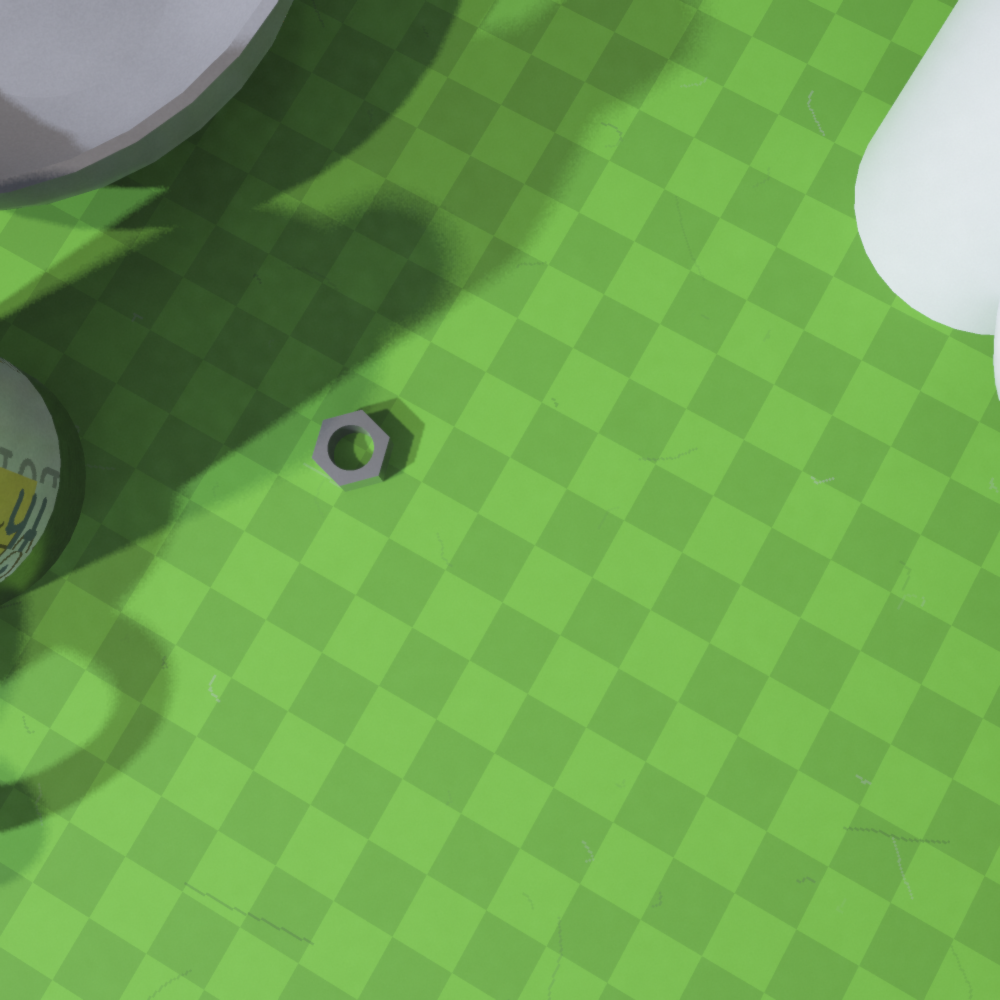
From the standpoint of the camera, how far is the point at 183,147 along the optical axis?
0.28 m

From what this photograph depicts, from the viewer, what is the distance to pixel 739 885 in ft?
0.83

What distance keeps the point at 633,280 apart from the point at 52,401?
0.460 feet

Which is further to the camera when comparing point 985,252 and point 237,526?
point 237,526

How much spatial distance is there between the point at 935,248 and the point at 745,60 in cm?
7.4

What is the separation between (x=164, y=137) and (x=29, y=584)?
0.11 metres

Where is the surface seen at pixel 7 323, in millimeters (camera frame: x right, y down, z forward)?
(-120, -43, 277)

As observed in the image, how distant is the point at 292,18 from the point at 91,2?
5.0 centimetres

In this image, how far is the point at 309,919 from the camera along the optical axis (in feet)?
0.83

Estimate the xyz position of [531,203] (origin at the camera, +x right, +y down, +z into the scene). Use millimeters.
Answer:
(8, -72, 278)

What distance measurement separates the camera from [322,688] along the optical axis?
0.26 meters

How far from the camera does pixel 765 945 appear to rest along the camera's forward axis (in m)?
0.25

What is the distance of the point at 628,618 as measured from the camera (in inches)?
10.29

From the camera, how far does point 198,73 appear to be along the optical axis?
274 mm

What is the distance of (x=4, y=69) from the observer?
11.14 inches

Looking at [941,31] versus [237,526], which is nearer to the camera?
[941,31]

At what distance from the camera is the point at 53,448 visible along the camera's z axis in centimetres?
25.3

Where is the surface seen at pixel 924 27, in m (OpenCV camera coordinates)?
(0.105, -0.117, 0.282)

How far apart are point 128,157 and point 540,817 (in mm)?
167

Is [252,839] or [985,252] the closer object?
[985,252]

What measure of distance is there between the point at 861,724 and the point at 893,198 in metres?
0.12
